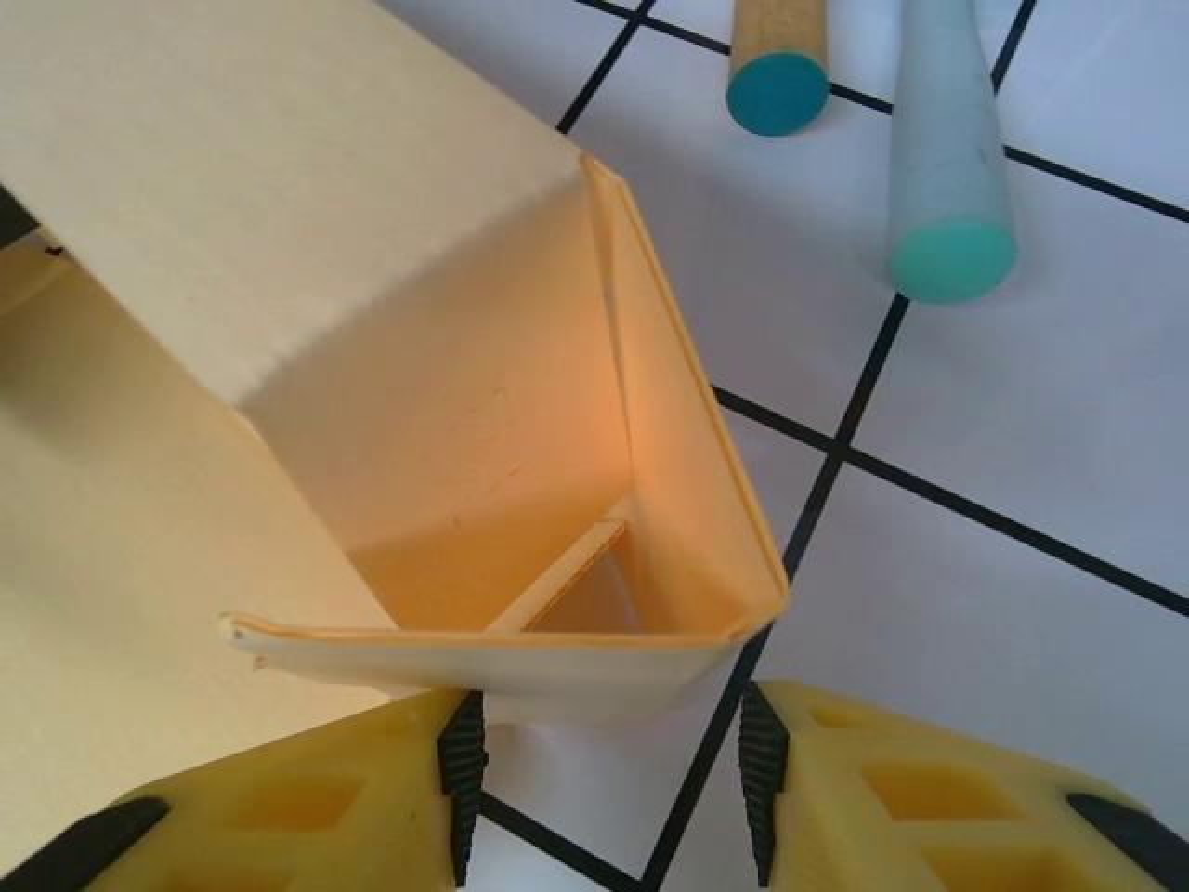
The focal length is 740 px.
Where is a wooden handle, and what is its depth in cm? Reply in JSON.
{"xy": [777, 91], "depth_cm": 18.3}
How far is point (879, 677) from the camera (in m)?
0.149
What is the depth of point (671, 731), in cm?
14.7
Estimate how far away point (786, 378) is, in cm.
17.2
